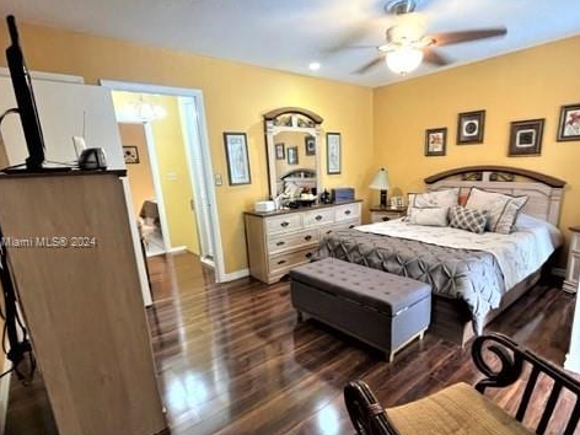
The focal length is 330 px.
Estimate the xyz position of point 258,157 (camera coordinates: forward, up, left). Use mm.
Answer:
(4231, 729, 368)

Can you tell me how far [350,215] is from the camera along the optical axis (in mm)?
4717

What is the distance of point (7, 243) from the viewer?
137 cm

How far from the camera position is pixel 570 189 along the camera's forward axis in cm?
325

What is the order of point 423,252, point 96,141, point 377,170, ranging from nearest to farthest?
1. point 423,252
2. point 96,141
3. point 377,170

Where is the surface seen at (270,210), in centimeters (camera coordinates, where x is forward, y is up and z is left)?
(403, 6, 21)

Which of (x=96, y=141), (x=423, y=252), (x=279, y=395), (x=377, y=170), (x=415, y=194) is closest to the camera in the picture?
(x=279, y=395)

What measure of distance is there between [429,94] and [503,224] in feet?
7.27

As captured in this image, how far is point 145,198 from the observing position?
22.1 feet

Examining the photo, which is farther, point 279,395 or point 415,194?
point 415,194

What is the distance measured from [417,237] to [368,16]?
193cm

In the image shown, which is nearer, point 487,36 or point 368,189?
point 487,36

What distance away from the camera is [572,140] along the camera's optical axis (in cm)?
322

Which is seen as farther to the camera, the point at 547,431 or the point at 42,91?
the point at 42,91

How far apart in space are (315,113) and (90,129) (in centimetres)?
268

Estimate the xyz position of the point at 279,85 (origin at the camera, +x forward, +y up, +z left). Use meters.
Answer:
(4.28, 1.64, 0.10)

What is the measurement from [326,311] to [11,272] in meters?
1.87

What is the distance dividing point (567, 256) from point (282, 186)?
344cm

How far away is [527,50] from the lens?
11.4ft

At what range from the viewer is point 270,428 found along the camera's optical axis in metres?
1.69

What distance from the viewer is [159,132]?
5.49 m

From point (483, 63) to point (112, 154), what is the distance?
13.6 ft

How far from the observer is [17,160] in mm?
2814
